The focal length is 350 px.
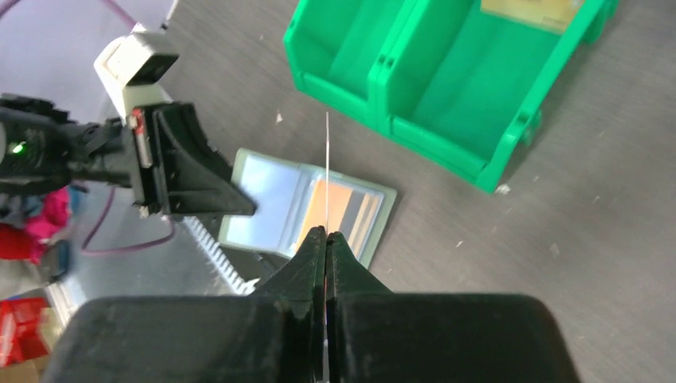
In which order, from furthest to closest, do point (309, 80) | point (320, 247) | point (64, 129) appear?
point (309, 80)
point (64, 129)
point (320, 247)

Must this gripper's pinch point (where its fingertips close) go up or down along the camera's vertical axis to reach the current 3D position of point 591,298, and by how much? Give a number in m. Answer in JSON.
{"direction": "down", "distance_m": 0.063}

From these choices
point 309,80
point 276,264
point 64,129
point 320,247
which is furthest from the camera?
point 276,264

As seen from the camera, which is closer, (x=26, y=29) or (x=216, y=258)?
(x=216, y=258)

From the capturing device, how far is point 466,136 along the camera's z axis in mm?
322

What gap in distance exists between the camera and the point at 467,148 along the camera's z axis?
0.321m

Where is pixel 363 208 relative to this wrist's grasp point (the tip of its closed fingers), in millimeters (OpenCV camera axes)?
(32, -6, 184)

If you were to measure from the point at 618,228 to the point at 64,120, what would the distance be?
50.4 cm

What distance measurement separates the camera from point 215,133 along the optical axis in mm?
512

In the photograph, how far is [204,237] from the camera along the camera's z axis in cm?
51.4

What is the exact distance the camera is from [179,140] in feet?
0.980

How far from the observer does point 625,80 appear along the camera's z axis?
26.4 centimetres

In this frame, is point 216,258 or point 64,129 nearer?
point 64,129

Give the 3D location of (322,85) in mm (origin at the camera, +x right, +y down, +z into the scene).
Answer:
(-12, -115, 359)

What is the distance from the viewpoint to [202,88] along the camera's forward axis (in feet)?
1.744

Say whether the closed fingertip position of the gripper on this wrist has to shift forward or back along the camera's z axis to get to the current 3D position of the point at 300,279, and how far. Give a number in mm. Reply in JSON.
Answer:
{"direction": "back", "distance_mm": 60}

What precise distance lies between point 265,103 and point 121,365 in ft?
1.505

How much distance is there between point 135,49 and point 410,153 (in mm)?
261

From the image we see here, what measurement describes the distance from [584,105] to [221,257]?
453 millimetres

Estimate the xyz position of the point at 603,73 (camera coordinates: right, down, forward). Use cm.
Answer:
(21.5, -9.8, 27.1)

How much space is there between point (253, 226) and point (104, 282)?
520mm

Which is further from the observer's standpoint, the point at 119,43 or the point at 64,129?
the point at 64,129

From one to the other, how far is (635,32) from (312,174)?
0.278 m

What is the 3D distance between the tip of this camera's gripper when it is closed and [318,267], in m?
0.052

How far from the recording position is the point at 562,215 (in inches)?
11.10

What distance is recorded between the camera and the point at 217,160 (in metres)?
0.331

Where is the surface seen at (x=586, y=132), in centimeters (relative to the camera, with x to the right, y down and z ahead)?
(20.4, -5.2, 27.5)
